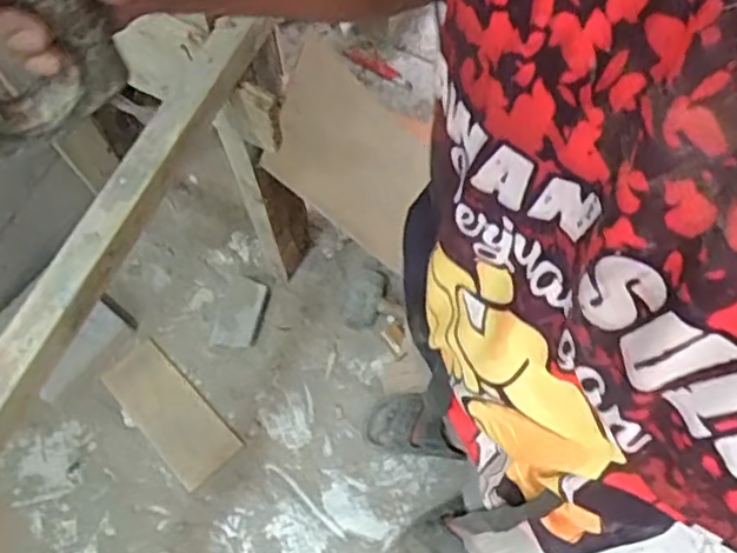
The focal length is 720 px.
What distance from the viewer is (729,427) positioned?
239 mm

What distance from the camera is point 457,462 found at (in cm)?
131.2

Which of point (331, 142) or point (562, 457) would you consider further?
point (331, 142)

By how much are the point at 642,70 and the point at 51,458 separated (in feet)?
4.35

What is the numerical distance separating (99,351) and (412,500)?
63.5cm

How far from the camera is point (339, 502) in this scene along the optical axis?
1293 mm

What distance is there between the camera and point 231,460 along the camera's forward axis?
130.5cm

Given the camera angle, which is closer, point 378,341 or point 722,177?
point 722,177

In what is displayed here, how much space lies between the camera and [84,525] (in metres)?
1.28

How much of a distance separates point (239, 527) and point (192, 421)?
20.6 centimetres

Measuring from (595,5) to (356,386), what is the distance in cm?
118.7

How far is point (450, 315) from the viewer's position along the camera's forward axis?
441 mm

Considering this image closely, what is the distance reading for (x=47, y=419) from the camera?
4.317 feet

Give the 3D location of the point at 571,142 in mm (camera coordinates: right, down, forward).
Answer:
(73, -48, 259)

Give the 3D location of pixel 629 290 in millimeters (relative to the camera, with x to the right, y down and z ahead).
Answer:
(91, 5, 253)

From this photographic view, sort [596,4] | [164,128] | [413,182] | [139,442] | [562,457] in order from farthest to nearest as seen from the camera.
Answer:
[139,442]
[413,182]
[164,128]
[562,457]
[596,4]

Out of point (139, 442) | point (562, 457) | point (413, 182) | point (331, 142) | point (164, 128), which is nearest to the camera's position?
point (562, 457)

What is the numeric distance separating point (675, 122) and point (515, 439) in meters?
0.29

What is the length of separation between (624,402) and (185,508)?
45.43 inches

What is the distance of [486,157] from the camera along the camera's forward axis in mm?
309

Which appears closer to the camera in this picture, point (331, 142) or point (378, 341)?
point (331, 142)

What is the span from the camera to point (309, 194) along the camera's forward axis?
3.440ft

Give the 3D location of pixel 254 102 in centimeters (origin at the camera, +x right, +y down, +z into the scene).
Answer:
(-11.7, -17.9, 74.7)
